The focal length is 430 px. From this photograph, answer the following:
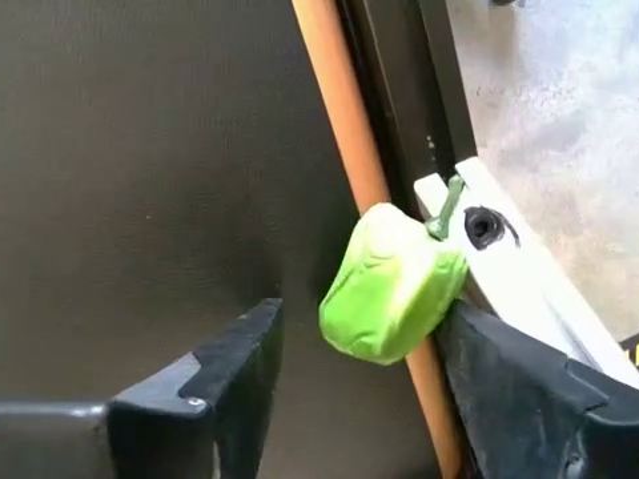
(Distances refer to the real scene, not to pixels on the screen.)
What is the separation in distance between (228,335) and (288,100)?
5.5 centimetres

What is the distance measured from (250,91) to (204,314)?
5.6 centimetres

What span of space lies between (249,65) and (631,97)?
0.112 m

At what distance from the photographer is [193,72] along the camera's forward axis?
0.094 meters

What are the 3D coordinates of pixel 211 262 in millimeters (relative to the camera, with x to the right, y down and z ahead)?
(-27, 6, 107)

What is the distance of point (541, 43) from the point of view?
113 mm

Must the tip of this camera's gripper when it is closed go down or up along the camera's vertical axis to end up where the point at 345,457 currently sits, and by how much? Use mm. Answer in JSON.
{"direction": "down", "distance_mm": 49}

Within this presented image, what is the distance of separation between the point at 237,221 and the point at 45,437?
0.074 meters

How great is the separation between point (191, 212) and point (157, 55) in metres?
0.035

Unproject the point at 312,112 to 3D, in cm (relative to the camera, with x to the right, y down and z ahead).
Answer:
(-0.2, -3.0, 10.3)

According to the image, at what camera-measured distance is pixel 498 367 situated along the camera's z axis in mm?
69

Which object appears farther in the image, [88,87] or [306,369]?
[306,369]

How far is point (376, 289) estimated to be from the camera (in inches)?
3.68

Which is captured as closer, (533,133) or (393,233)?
(393,233)

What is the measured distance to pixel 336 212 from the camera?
0.111 meters

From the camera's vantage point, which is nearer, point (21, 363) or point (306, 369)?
point (21, 363)

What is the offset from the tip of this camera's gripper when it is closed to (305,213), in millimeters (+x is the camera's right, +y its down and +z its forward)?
(-11, -27, 0)

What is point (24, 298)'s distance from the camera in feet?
0.319

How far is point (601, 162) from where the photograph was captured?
13.0 centimetres

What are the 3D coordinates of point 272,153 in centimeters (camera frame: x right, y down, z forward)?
(-1.1, -2.0, 10.3)

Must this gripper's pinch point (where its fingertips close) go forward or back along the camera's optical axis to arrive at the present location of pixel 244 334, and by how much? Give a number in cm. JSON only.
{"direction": "back", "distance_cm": 2.7}

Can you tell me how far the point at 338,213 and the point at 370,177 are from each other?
0.012 m

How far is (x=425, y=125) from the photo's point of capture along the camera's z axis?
106 mm

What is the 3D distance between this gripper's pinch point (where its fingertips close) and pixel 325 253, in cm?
1.8

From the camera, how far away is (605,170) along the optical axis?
132 mm
